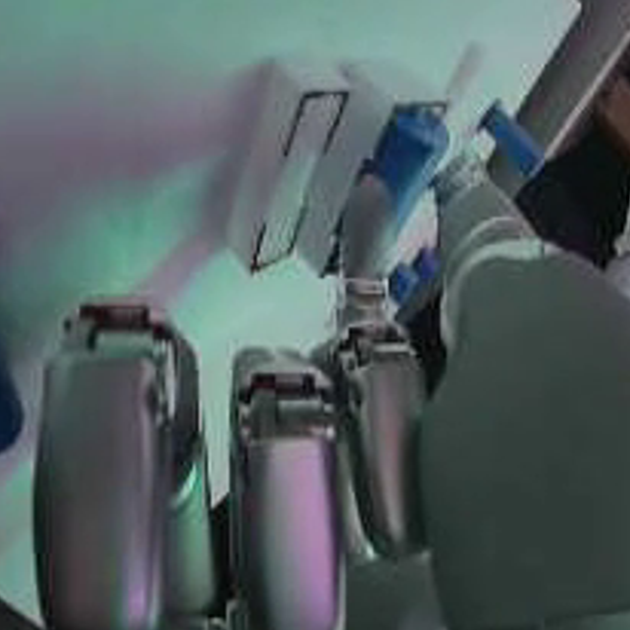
Comparing the spot at pixel (423, 41) and the spot at pixel (576, 13), the smaller distance from the camera belongs to the spot at pixel (423, 41).
Measured from the camera, the spot at pixel (276, 62) is 10.3 cm away.
Of the spot at pixel (87, 233) and the spot at pixel (371, 160), the camera is farther from the spot at pixel (371, 160).
